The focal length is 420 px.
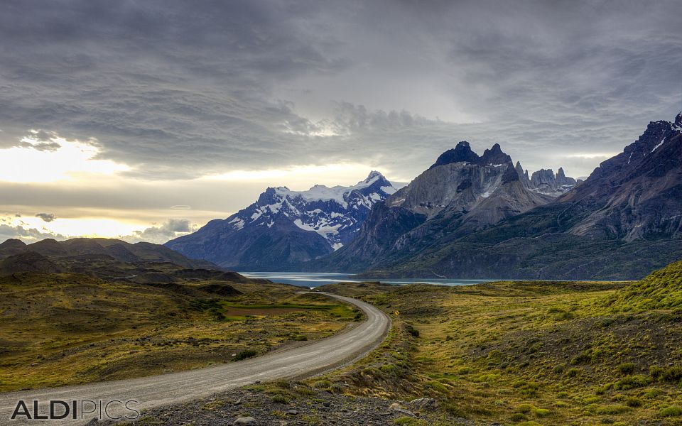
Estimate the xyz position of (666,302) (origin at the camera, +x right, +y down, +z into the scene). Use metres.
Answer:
(30.76, 8.49, 39.59)

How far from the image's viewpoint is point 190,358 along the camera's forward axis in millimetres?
45375

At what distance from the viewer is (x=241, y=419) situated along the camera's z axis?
1900 cm

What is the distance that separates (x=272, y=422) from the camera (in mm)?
19797

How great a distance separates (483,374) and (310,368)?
1669 cm

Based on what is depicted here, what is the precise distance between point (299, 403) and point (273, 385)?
391 centimetres

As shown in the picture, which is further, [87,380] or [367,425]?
[87,380]

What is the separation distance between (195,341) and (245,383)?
29639mm

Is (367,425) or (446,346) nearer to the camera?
(367,425)

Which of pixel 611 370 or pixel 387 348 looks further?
pixel 387 348

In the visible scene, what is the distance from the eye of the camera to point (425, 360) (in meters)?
50.2

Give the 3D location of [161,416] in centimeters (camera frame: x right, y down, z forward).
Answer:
(-856, 972, 2002)

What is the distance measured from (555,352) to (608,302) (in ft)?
63.4

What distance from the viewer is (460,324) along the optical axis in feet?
259

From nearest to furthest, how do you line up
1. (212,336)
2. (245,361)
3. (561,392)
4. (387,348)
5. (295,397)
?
(295,397)
(561,392)
(245,361)
(387,348)
(212,336)

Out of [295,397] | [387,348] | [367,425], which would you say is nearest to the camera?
[367,425]

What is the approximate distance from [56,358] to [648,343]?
6403 cm

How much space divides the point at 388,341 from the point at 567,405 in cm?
3212

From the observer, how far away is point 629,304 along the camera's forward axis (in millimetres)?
46281

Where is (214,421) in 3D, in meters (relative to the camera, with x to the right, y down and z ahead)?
(-5.77, 9.54, 19.19)

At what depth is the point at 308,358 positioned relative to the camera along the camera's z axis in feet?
149

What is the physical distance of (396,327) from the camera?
77.9 meters

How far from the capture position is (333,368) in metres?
39.7
